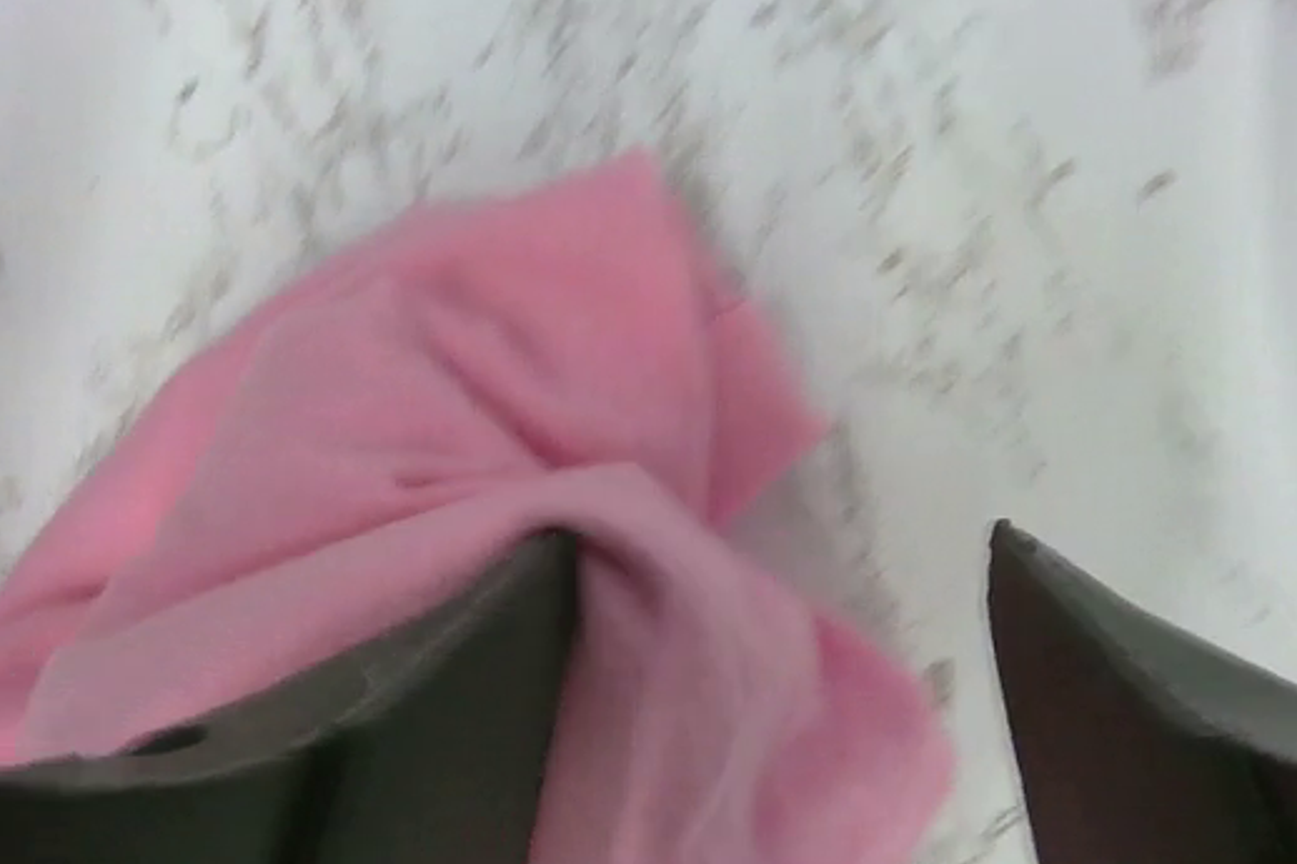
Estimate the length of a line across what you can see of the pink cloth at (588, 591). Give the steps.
Actual size: about 18.5 cm
Opposite edges: (167, 384), (947, 768)
Size in the image = sqrt((947 - 167)^2 + (768 - 384)^2) = 869 px
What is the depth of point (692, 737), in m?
0.149
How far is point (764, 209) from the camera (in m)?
0.259
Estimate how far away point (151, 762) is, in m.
0.067
